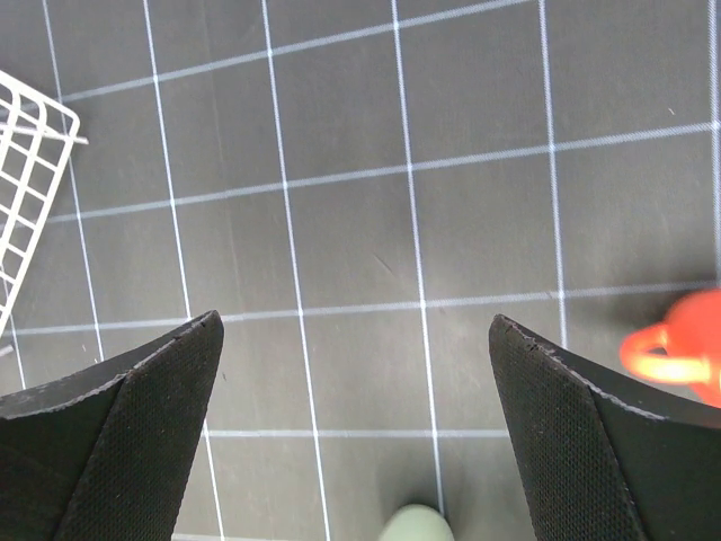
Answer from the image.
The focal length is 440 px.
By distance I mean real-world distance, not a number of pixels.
<question>Compute the norm of the vector from point column 327, row 264 to point column 617, row 454. Roughly is fine.</question>
<answer>30 cm</answer>
<question>Point column 610, row 419 further away than point column 208, row 310? Reply YES or NO.</question>
<answer>NO</answer>
<question>Given point column 617, row 454 and point column 327, row 264, return the one closer to the camera.</question>
<answer>Point column 617, row 454</answer>
<question>Report the depth value at point column 433, row 437. Roughly is fine.</question>
<answer>36 cm</answer>
<question>how far between point column 433, row 437 and point column 89, row 249
Roughly is fine.</question>
<answer>36 cm</answer>
<question>What distance separates point column 610, row 419 from point column 208, row 310? Roughly is fine.</question>
<answer>37 cm</answer>
